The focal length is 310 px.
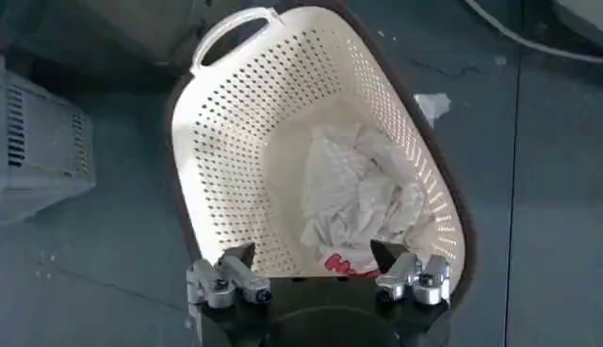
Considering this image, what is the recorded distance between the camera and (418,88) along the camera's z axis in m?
0.49

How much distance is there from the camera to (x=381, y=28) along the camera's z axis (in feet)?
1.70

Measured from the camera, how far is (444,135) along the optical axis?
1.568 ft

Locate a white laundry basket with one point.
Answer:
(235, 141)
